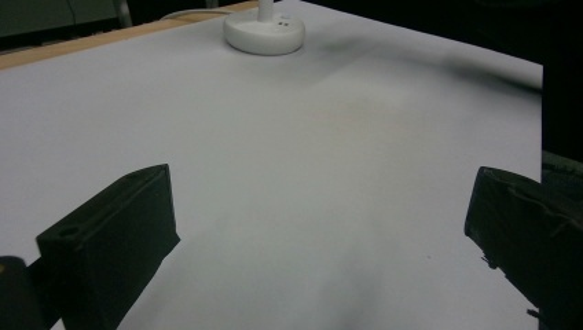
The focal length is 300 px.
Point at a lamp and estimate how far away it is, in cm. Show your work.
Pixel: (266, 32)
Endpoints: (223, 28), (304, 28)
Size in the image = 304 - 223 = 81 px
Actual size ≈ 11.2 cm
Distance from the camera = focal length · actual size / size in the image = 300 · 11.2 / 81 = 41.5 cm
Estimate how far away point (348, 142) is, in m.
0.271
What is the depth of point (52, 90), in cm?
29.4
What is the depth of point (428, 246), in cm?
19.2
